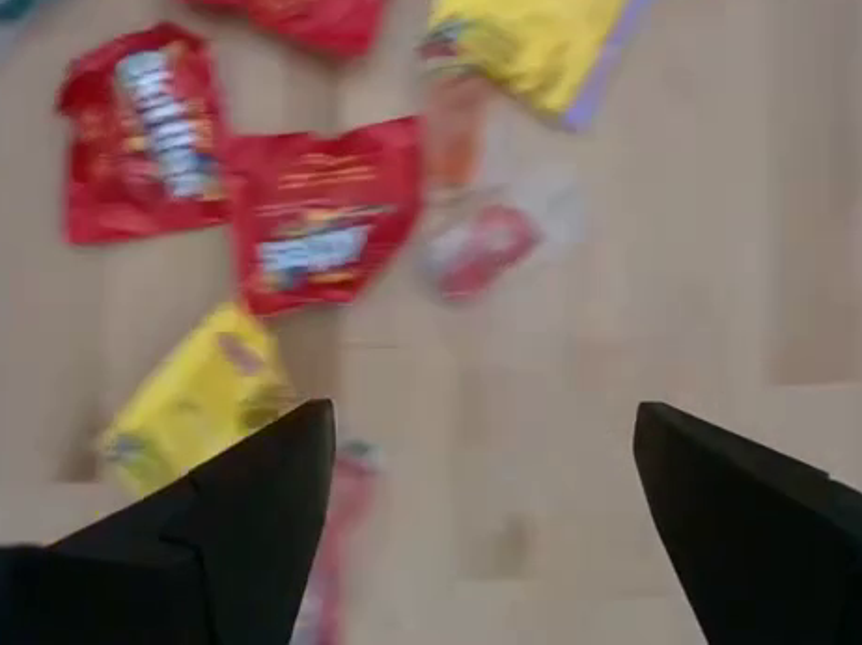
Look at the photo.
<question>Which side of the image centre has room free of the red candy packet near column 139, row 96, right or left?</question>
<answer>right</answer>
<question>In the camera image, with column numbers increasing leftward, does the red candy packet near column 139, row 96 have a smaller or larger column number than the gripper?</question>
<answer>larger</answer>
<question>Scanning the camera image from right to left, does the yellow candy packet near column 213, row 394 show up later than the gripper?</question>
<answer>yes</answer>
